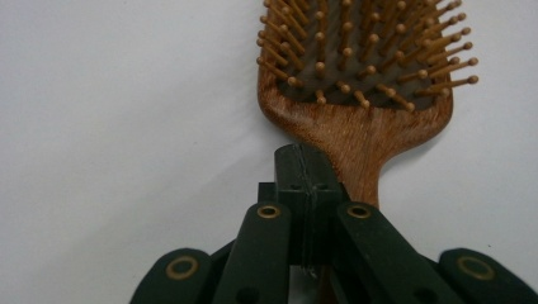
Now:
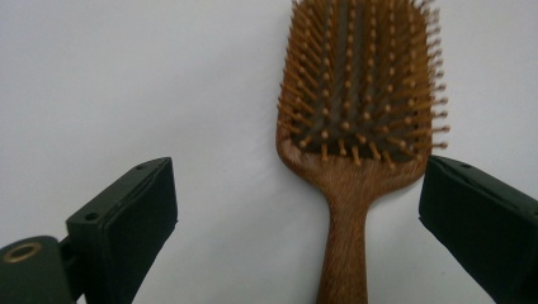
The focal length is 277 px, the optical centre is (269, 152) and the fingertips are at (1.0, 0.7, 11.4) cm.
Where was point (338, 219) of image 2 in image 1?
[343, 181]
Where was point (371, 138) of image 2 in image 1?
[378, 79]
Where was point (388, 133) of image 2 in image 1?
[401, 72]
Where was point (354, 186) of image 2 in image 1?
[361, 140]
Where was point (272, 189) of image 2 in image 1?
[253, 159]
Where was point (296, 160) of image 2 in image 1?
[283, 112]
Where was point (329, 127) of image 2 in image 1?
[323, 64]
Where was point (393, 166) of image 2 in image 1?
[409, 115]
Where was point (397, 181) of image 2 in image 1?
[415, 133]
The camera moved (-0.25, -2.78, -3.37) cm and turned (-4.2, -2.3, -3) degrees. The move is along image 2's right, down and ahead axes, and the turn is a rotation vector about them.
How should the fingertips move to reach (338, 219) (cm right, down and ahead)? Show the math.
In image 1: (343, 181)
Lens distortion: small
Without the rotation = (343, 181) rotated by (4.2, 2.3, 3) degrees = (353, 165)
Shift in y = 165 − 219 = -54 px
Pixels from centre = 165 − 152 = 13 px
Depth = (focal length × move down − pixels from centre × move ahead) ÷ shift = (277 × (-2.78) − 13 × (-3.37)) ÷ (-54) = (-770.06 − (-43.81)) ÷ (-54) = -726.25 ÷ (-54) = 13.4 cm
Right of the camera = (x − centre x) × depth ÷ focal length = (338 − 269) × 13.4 ÷ 277 = 3.3 cm
Down from the camera = (y − centre y) × depth ÷ focal length = (219 − 152) × 13.4 ÷ 277 = 3.2 cm
Offset = (right, down, depth) − fingertips = (3.3, 3.2, 13.4) − (1.0, 0.7, 11.4) = (2.3, 2.5, 2.0) cm
Is that point where the fingertips would close? no
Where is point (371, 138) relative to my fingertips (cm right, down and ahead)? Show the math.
In image 1: (378, 79)
Lens distortion: small
Without the rotation = (378, 79) rotated by (4.2, 2.3, 3) degrees = (398, 62)
Shift in y = 62 − 138 = -76 px
Pixels from centre = 62 − 152 = -90 px
Depth = (focal length × move down − pixels from centre × move ahead) ÷ shift = (277 × (-2.78) − (-90) × (-3.37)) ÷ (-76) = (-770.06 − 303.3) ÷ (-76) = -1073.36 ÷ (-76) = 14.1 cm
Right of the camera = (x − centre x) × depth ÷ focal length = (371 − 269) × 14.1 ÷ 277 = 5.2 cm
Down from the camera = (y − centre y) × depth ÷ focal length = (138 − 152) × 14.1 ÷ 277 = -0.7 cm
Offset = (right, down, depth) − fingertips = (5.2, -0.7, 14.1) − (1.0, 0.7, 11.4) = (4.2, -1.4, 2.7) cm
Is that point where the fingertips would close? no
